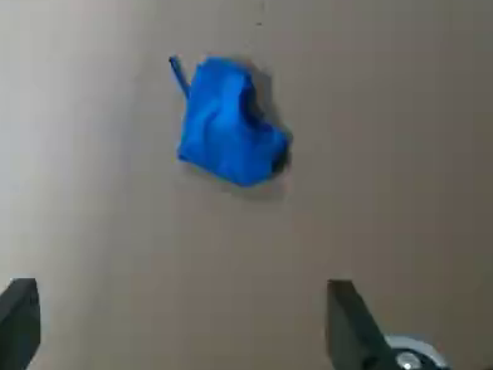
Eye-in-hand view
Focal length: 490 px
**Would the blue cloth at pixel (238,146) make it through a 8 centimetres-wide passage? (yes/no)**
no

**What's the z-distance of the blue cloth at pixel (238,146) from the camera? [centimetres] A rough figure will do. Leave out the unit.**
59

